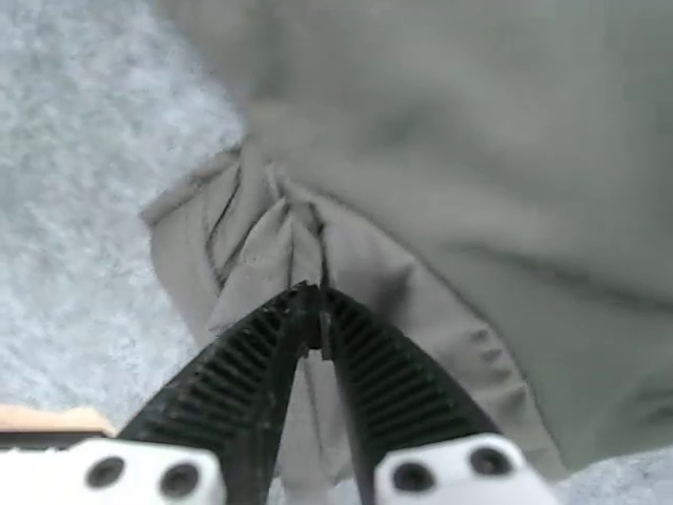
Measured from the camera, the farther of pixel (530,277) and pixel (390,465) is pixel (530,277).
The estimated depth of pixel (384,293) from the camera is 14.4cm.
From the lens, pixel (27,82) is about 12.6cm away.
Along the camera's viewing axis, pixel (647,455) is 17.7cm out.
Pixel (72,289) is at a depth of 15.6cm.
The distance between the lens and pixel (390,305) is 14.6cm.
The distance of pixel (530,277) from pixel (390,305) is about 4.1cm.
